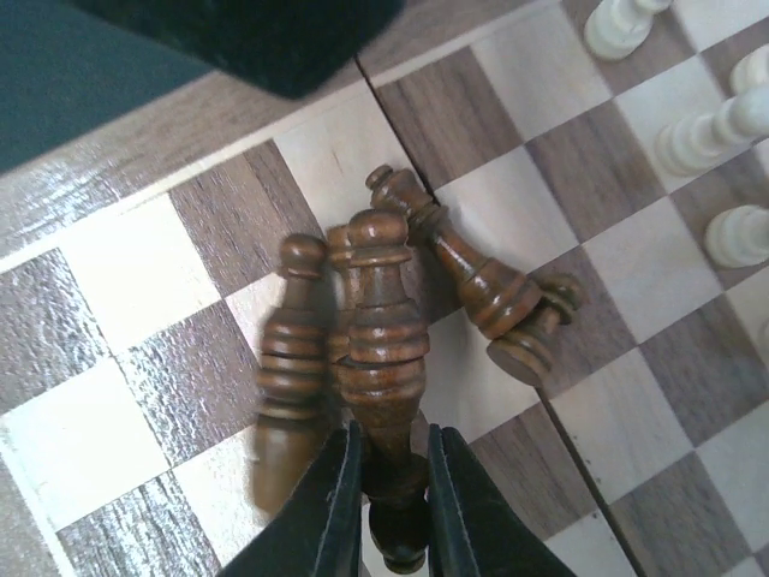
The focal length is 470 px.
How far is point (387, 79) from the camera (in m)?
0.123
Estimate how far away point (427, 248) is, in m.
0.120
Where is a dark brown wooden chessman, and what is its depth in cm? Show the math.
Location: (382, 367)
Endpoints: (383, 210), (383, 555)
Size in the image = 555 - 210 = 345 px
True size: about 6.4 cm
Distance = focal length * true size / size in the image = 470 * 6.4 / 345 = 8.7 cm
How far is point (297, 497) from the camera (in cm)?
6.4
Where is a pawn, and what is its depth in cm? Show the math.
Location: (692, 144)
Endpoints: (710, 113), (727, 154)
Size in the image = sqrt((727 - 710)^2 + (154 - 113)^2) = 44 px
True size: about 1.1 cm
Distance = focal length * true size / size in the image = 470 * 1.1 / 44 = 11.8 cm
